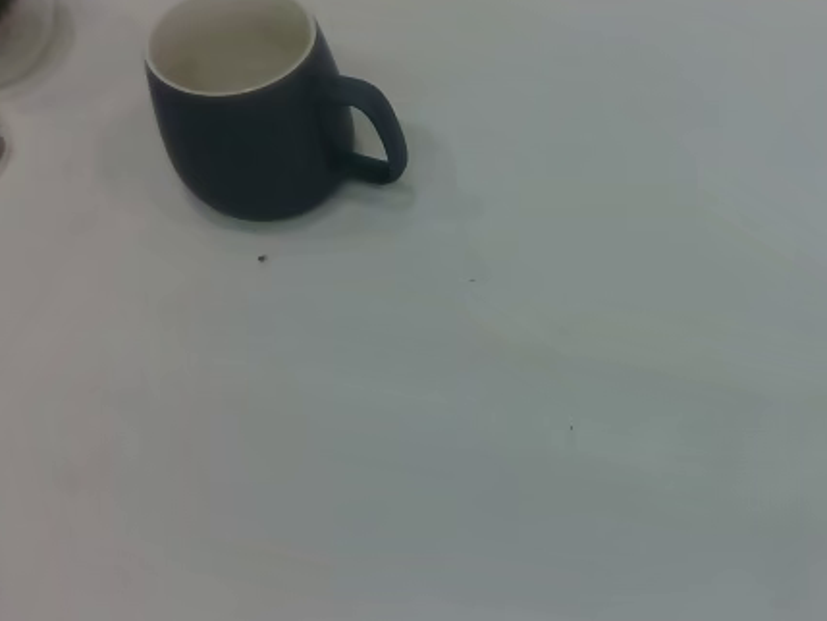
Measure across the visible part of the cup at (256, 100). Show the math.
True size ~ 9.0 cm
Edge pixels: (161, 134), (337, 73)
Size in the image = sqrt((337 - 161)**2 + (134 - 73)**2) = 186 px
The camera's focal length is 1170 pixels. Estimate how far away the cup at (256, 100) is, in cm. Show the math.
Distance = focal length * true size / size in the image = 1170 * 9.0 / 186 = 56.6 cm
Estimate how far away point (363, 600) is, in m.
0.50
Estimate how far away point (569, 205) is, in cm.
61.5
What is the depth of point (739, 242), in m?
0.60
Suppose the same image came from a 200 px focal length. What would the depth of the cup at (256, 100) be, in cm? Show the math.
Distance = focal length * true size / size in the image = 200 * 9.0 / 186 = 9.7 cm
